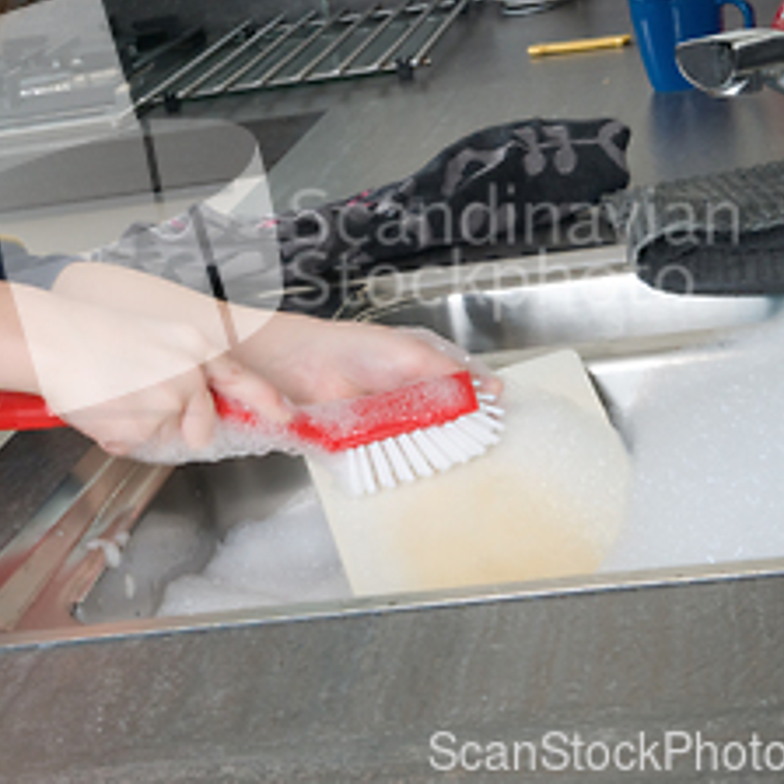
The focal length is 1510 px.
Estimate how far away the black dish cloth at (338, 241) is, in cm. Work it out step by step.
Edge pixels: (103, 258), (622, 122)
Physical span ≈ 37.8 cm
Span in pixels = √((622 − 103)² + (258 − 122)²) = 537 px
Depth = focal length × physical span ÷ span in pixels = 1510 × 37.8 ÷ 537 = 106.3 cm
